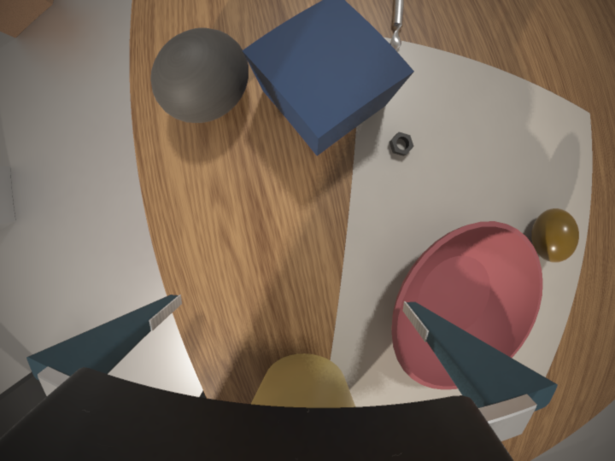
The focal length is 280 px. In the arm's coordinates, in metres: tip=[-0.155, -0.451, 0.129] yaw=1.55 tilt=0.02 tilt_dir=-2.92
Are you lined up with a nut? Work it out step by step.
Nut: pixel (406, 139)
Spot straight below the gripper: (295, 276)
Offset right in the picture ≈ 0.067 m
Offset up in the picture ≈ 0.088 m
Picture right, in the arm's axes = (cos(yaw), sin(yaw)) = (cos(1.55), sin(1.55)) = (0.021, 1.000)
Picture up, in the arm's axes = (-sin(yaw), cos(yaw)) = (-1.000, 0.021)
Move = offset right × picture right + offset up × picture up = 0.067 × (0.021, 1.000) + 0.088 × (-1.000, 0.021) = (-0.087, 0.069) m
New position = tip + move = (-0.155, -0.451) + (-0.087, 0.069) = (-0.242, -0.382) m
Length of the move = √((-0.087)² + 0.069²) = 0.111 m
Lined up (within 0.02 m)? 0.111 ≥ 0.02, so no
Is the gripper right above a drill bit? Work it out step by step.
Drill bit: pixel (397, 23)
Spot straight below the gripper: (295, 276)
Offset right in the picture ≈ 0.066 m
Offset up in the picture ≈ 0.172 m
Picture right, in the arm's axes = (cos(yaw), sin(yaw)) = (cos(1.55), sin(1.55)) = (0.021, 1.000)
Picture up, in the arm's axes = (-sin(yaw), cos(yaw)) = (-1.000, 0.021)
Move = offset right × picture right + offset up × picture up = 0.066 × (0.021, 1.000) + 0.172 × (-1.000, 0.021) = (-0.171, 0.070) m
New position = tip + move = (-0.155, -0.451) + (-0.171, 0.070) = (-0.326, -0.381) m
Length of the move = √((-0.171)² + 0.070²) = 0.185 m
Lined up (within 0.02 m)? 0.185 ≥ 0.02, so no
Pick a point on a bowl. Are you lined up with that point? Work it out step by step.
Bowl: pixel (470, 294)
Spot straight below the gripper: (295, 276)
Offset right in the picture ≈ 0.123 m
Offset up in the picture ≈ -0.013 m
Picture right, in the arm's axes = (cos(yaw), sin(yaw)) = (cos(1.55), sin(1.55)) = (0.021, 1.000)
Picture up, in the arm's axes = (-sin(yaw), cos(yaw)) = (-1.000, 0.021)
Move = offset right × picture right + offset up × picture up = 0.123 × (0.021, 1.000) + (-0.013) × (-1.000, 0.021) = (0.016, 0.123) m
New position = tip + move = (-0.155, -0.451) + (0.016, 0.123) = (-0.139, -0.328) m
Length of the move = √(0.016² + 0.123²) = 0.124 m
Lined up (within 0.02 m)? 0.124 ≥ 0.02, so no
